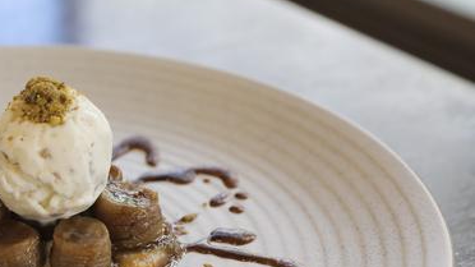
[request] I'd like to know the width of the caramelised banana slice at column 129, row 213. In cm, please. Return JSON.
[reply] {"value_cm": 2.4}
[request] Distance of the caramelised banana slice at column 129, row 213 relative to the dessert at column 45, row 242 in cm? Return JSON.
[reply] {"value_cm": 3.1}
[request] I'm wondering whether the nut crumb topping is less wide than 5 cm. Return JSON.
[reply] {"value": true}
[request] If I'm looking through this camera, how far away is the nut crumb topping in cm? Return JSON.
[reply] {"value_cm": 50.2}
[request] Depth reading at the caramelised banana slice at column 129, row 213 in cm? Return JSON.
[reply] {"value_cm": 51.0}
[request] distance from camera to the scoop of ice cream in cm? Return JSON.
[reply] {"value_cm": 49.8}
